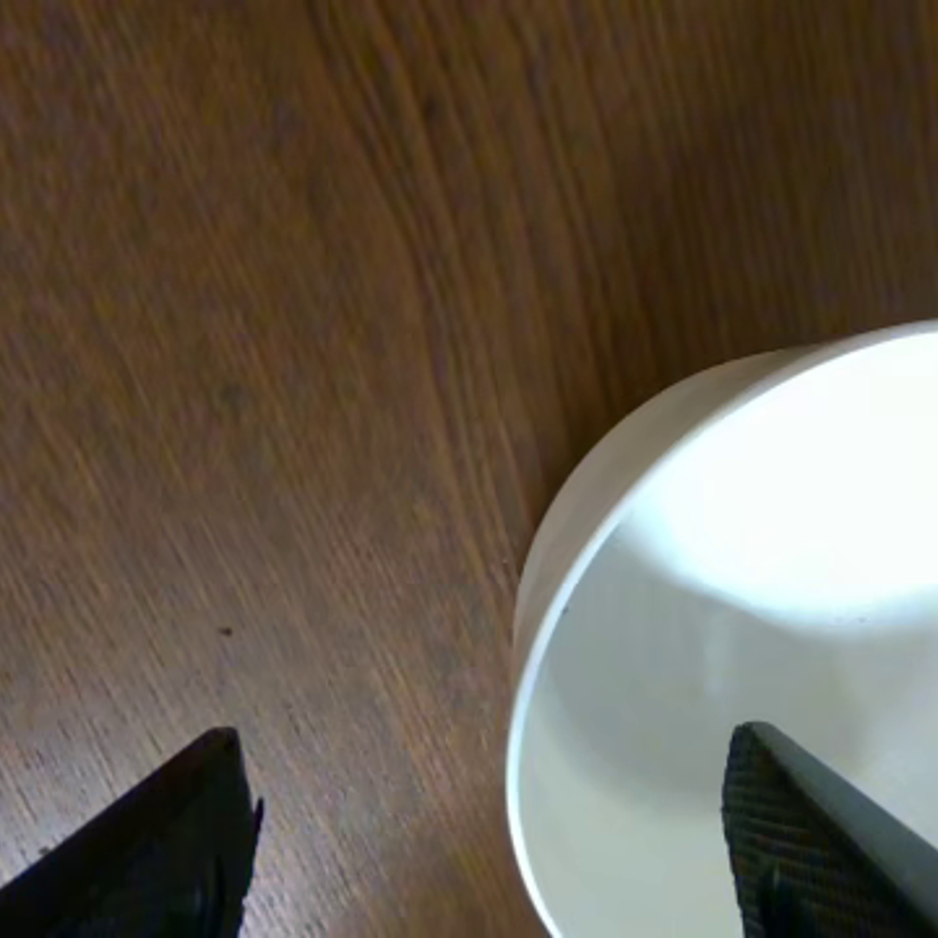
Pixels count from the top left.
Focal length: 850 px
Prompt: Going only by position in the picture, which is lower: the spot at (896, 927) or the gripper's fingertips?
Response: The spot at (896, 927)

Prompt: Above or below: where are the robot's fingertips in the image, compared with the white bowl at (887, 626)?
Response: Below

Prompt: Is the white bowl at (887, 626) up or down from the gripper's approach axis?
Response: Down

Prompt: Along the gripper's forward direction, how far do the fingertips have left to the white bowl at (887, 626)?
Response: Approx. 70 mm

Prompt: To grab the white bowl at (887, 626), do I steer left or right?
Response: Right

